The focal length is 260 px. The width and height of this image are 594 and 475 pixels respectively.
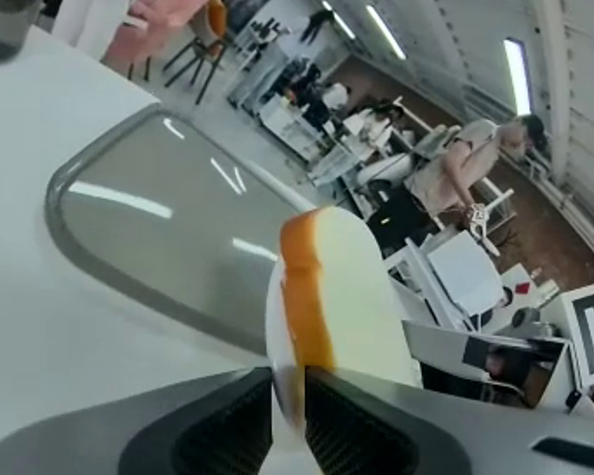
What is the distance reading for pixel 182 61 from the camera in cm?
257.0

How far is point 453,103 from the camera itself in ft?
13.30

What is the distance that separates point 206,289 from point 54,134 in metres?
0.17

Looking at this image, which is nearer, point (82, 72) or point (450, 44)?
point (82, 72)

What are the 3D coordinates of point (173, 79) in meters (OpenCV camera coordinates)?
(-1.095, -1.417, 2.001)

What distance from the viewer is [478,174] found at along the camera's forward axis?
1453 mm

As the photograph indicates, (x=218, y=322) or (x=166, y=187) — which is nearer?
(x=218, y=322)

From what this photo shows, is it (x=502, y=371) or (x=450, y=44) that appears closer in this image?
(x=502, y=371)

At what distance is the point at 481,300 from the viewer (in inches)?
48.73

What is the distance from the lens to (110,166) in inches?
6.90

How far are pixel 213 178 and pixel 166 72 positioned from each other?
8.917ft

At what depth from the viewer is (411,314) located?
1.35 m

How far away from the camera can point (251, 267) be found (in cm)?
24.5

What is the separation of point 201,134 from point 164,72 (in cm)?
260.9

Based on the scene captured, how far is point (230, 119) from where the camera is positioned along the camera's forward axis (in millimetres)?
2743

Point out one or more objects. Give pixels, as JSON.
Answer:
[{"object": "bread", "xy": [344, 294]}]

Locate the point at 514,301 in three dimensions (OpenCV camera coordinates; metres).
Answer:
(2.394, 0.710, 2.395)

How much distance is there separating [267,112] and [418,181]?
100.68 inches
